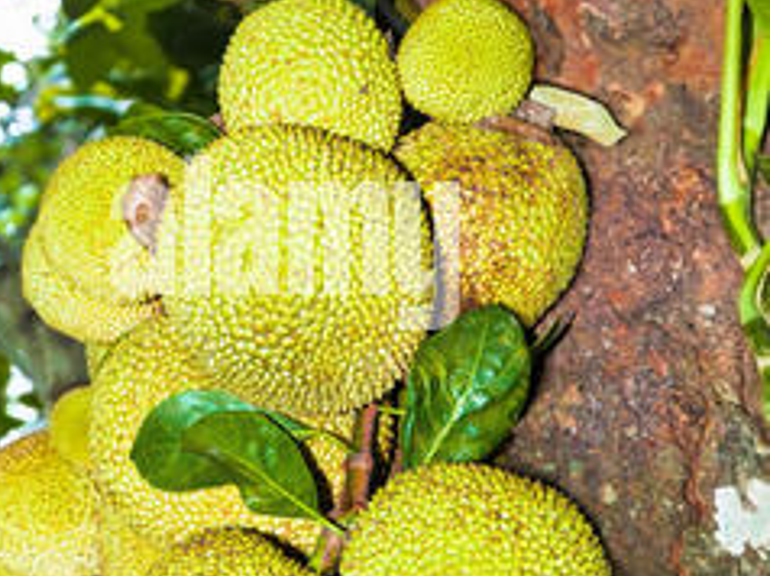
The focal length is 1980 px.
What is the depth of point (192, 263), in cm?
150.0
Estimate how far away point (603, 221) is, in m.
1.66
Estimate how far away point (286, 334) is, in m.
1.49
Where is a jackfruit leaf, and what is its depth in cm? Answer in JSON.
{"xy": [224, 451], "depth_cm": 152.7}
